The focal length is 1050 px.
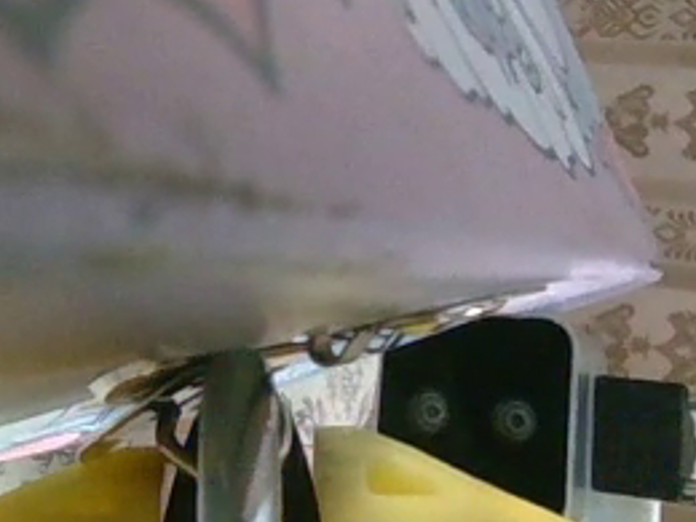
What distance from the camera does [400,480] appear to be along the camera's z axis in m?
0.09

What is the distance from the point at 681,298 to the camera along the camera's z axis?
667 millimetres

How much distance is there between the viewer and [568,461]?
0.697 feet

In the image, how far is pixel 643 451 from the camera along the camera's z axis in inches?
8.59

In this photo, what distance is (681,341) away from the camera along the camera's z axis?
2.182 ft

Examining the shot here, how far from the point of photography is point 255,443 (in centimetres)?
8.0

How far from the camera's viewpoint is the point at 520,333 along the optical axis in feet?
0.73

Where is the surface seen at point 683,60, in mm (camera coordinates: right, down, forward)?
(213, -130, 682)

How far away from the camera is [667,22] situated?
2.259ft

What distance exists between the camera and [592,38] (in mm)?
701
